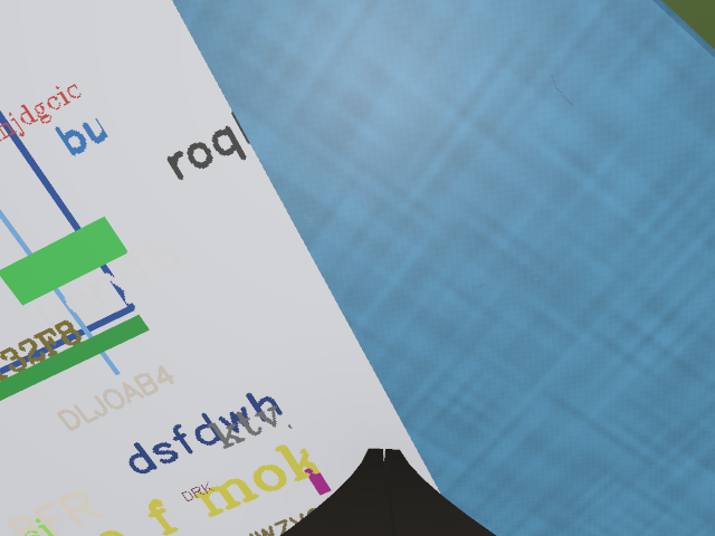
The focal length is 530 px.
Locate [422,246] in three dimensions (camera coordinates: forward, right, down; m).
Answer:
(0.125, 0.016, -0.005)

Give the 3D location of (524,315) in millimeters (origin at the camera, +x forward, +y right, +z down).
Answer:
(132, 42, 12)

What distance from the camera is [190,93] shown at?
113 millimetres

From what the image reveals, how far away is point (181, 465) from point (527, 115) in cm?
12.6

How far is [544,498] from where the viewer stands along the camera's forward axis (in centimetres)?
15.1

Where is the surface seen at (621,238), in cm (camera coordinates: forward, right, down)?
(12.6, 6.3, -0.7)

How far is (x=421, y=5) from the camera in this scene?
0.11 m

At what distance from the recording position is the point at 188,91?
0.11 metres

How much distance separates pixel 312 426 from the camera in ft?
0.46

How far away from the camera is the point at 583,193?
0.12 m

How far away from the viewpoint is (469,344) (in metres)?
0.13

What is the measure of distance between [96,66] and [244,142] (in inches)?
1.33

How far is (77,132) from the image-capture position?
0.12 m

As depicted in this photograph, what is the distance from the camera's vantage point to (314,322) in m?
0.13
